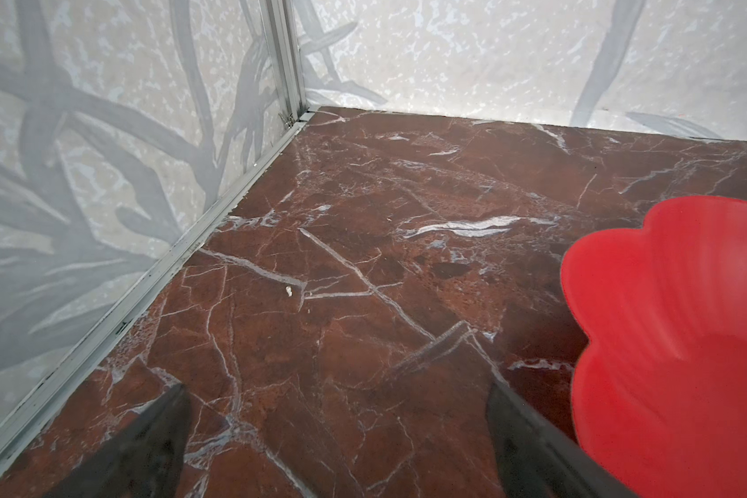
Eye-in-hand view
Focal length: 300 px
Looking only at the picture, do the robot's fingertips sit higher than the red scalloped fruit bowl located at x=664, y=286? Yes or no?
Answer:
no
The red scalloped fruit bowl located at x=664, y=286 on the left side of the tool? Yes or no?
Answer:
no
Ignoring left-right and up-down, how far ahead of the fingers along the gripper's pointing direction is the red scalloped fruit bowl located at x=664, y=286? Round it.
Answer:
about 3 in
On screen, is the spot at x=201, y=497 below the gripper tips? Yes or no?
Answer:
yes
